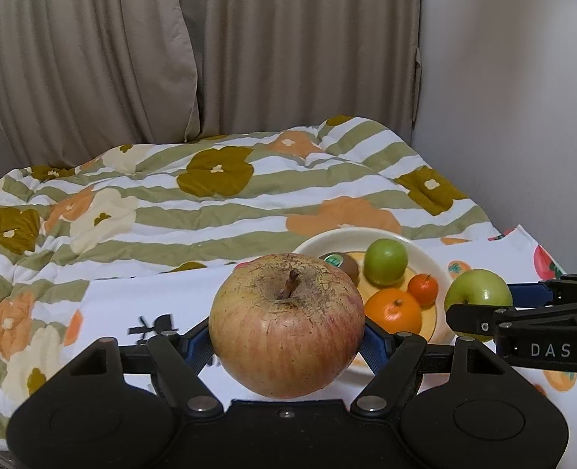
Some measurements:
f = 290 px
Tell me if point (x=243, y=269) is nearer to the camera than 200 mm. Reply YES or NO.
YES.
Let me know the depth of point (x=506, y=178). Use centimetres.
That's 78.2 cm.
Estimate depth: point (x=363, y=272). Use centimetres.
The camera is 33.5 cm from point (x=363, y=272).
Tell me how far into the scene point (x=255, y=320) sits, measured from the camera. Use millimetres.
102 mm.
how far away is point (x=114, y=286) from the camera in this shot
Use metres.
Point (x=114, y=286) sits about 0.333 m away.
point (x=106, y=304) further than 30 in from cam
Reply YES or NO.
NO.
